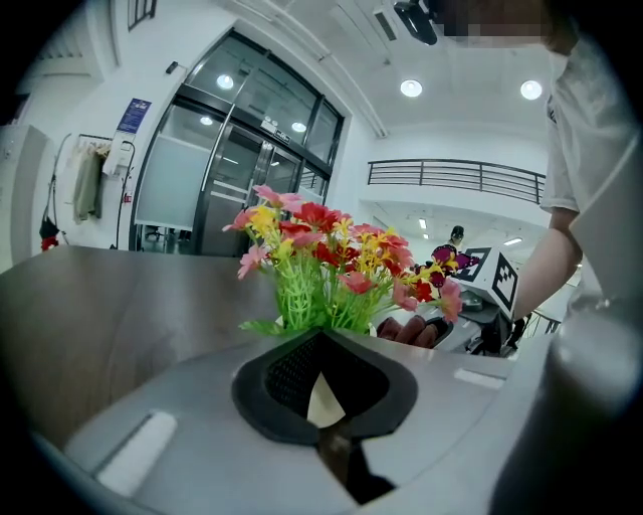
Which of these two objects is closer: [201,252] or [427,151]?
[201,252]

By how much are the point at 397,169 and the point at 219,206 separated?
4436 mm

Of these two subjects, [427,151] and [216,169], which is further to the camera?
[427,151]

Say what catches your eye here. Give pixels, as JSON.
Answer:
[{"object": "pot", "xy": [318, 395]}]

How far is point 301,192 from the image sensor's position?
3178 millimetres

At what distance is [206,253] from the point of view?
2050 millimetres

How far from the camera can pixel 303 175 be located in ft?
10.218

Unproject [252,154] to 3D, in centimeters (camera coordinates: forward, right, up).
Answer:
(217.5, -117.0, 167.7)

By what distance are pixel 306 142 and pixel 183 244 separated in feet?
9.979

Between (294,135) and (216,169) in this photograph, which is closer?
(216,169)

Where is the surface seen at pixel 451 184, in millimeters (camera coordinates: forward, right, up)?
(2886, 3202, 1704)

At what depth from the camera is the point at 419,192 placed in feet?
10.992

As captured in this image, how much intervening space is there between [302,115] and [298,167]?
50.96 inches

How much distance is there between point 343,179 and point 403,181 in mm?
1704

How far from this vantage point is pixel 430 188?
3174mm

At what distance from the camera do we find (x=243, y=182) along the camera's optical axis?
2224 millimetres

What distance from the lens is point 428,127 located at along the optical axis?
316.8 cm

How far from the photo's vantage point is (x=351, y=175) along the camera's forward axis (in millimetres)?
3767
